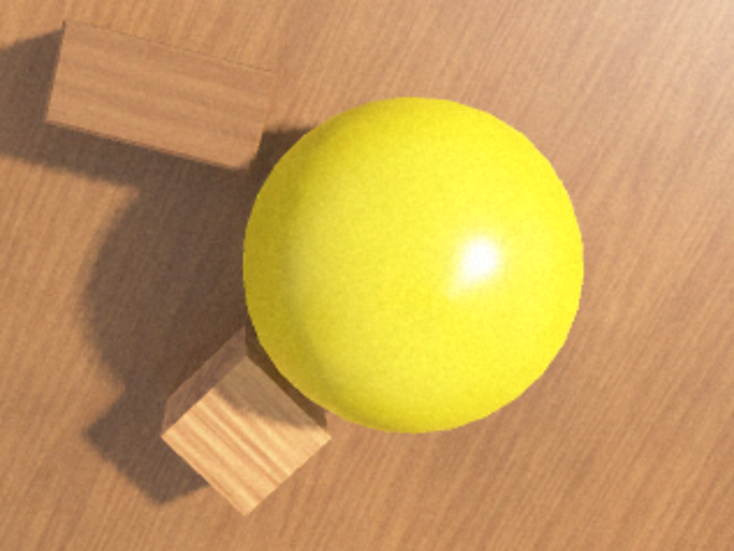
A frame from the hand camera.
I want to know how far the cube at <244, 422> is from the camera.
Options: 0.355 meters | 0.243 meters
0.243 meters
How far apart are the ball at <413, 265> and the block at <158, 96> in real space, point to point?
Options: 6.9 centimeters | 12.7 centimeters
6.9 centimeters
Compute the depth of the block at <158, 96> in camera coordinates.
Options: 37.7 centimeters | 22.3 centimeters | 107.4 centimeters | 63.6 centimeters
22.3 centimeters
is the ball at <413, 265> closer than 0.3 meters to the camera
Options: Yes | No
Yes
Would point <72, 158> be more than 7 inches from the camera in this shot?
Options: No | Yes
Yes
